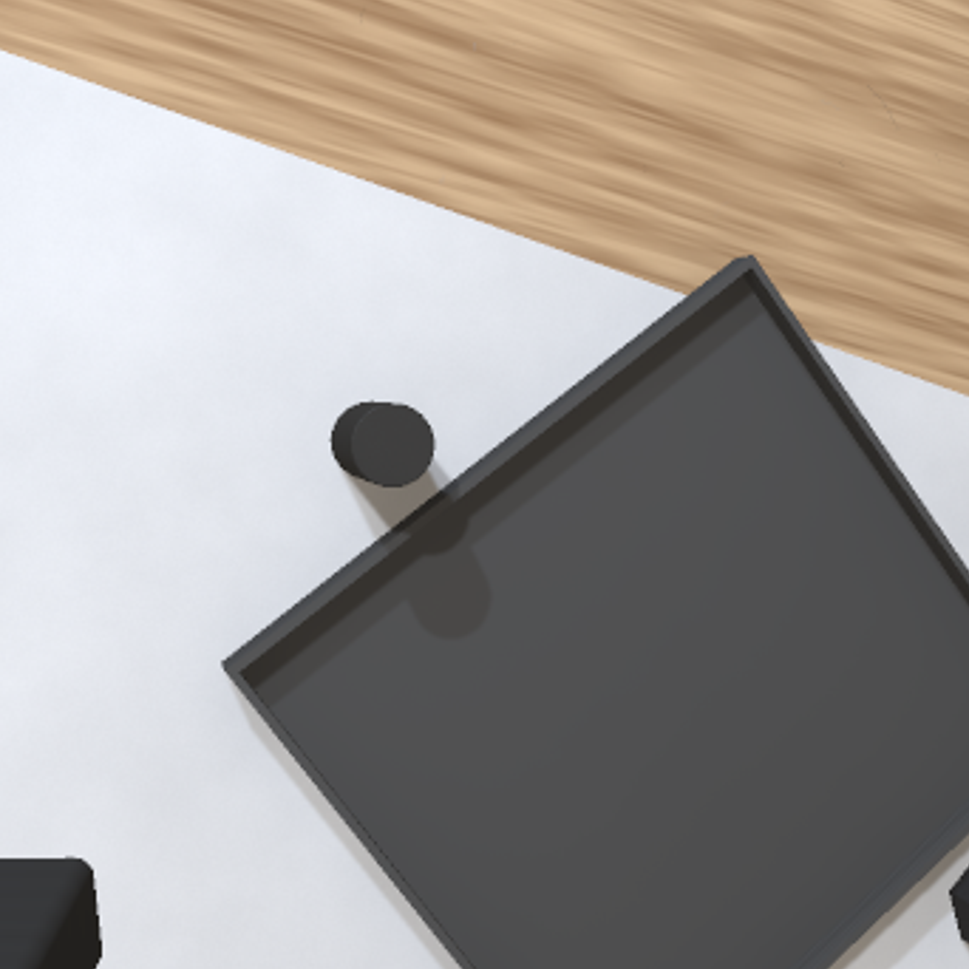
How far away along the pointing direction is the cylinder seen at (383,443) from the gripper fingertips?

266 mm.

Tell me the along-axis distance from the gripper's tips to the tray seen at (661,687).

299 mm.

sideways move needed to align with the cylinder seen at (383,443)?

63 mm to the left.

distance from camera to the spot at (675,845)?

436 mm.

